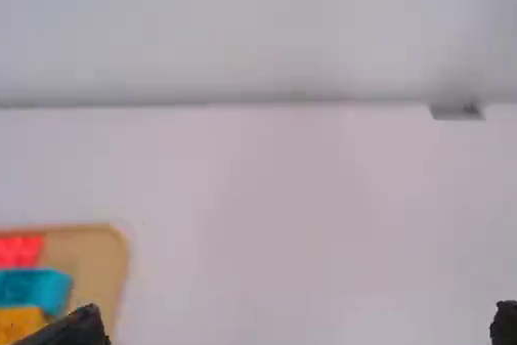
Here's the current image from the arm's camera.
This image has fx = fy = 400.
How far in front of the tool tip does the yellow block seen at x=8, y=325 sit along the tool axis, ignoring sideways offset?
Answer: 0.139 meters
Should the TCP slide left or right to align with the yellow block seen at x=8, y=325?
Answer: Left
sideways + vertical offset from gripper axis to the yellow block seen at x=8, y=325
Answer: Left: 0.208 meters / down: 0.145 meters
